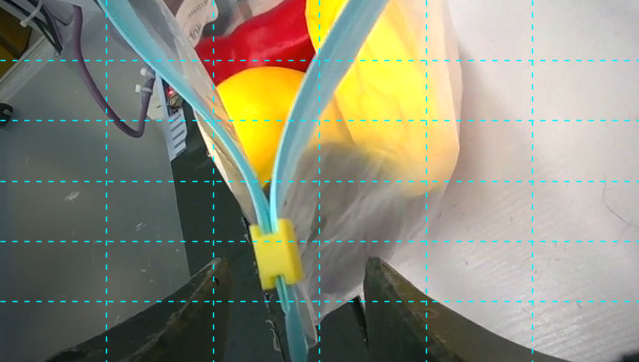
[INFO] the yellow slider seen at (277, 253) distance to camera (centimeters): 12
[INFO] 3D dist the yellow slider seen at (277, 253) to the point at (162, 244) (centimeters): 32
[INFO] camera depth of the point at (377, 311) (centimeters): 12
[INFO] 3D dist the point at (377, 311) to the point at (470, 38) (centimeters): 27
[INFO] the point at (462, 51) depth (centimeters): 33
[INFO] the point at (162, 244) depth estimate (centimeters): 41
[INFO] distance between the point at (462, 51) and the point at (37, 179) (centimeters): 54
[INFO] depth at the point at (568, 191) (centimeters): 26
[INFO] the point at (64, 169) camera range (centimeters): 56
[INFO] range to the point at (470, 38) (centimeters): 33
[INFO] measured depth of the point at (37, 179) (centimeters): 58
